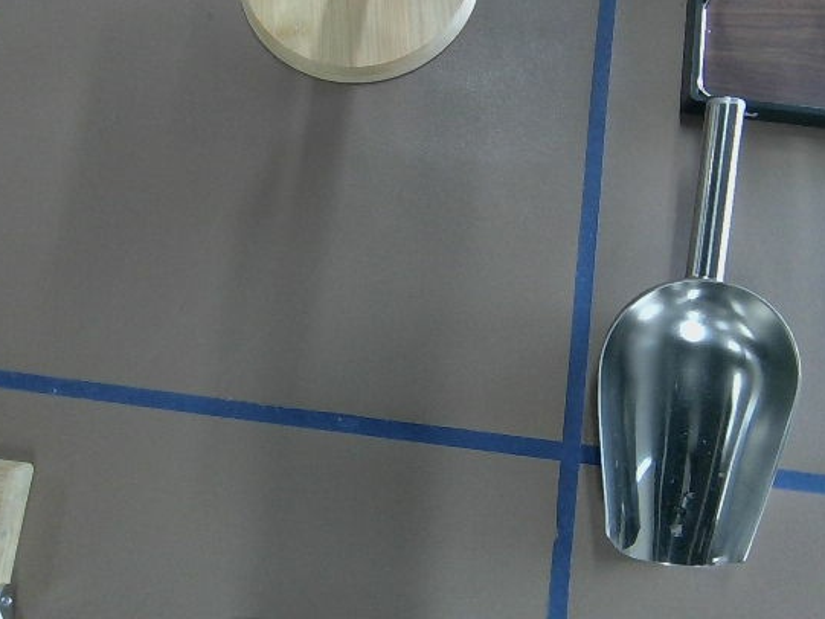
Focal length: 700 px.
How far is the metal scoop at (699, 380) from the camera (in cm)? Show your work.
Actual size ≈ 19.2 cm
Opposite edges: (699, 182), (699, 564)
Size in pixels = 564 − 182 = 382 px
Distance from the camera = focal length × actual size / size in pixels = 700 × 19.2 / 382 = 35.2 cm
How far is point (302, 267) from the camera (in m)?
0.408
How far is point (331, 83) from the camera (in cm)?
43.2
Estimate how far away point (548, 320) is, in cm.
39.6
